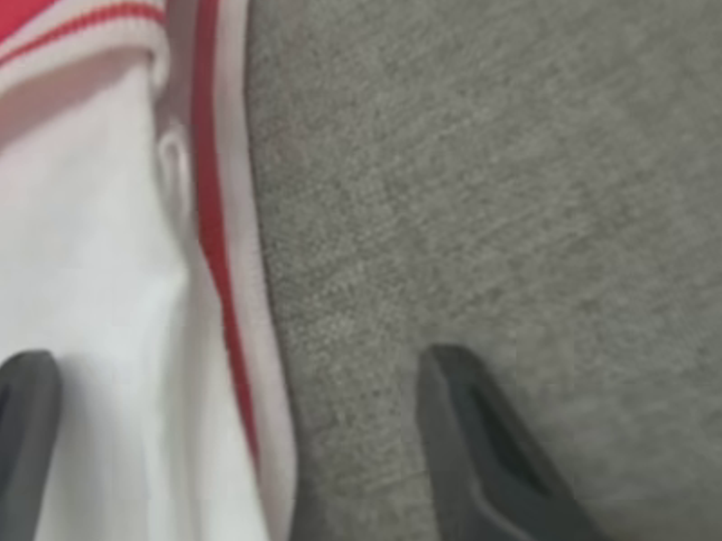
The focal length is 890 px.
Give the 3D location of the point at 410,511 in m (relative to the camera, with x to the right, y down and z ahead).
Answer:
(0.005, 0.024, 0.091)

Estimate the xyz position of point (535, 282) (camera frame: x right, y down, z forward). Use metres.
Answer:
(0.017, 0.001, 0.091)

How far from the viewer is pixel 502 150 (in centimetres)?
9.6

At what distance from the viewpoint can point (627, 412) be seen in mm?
85

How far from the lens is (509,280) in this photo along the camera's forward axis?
0.092m

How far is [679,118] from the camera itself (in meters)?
0.089

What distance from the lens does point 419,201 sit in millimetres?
99

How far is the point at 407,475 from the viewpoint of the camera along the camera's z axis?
0.092m

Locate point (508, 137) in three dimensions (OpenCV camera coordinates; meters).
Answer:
(0.015, -0.014, 0.096)

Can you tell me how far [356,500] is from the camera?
9.3 cm

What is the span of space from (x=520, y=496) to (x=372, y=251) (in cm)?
3.2

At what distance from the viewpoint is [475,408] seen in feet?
0.284

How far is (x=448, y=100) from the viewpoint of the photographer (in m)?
0.100

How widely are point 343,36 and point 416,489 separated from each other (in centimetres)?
5.3

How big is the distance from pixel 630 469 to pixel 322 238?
40 millimetres

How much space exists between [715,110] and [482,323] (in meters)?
0.029

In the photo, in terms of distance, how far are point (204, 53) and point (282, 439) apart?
5.0 centimetres
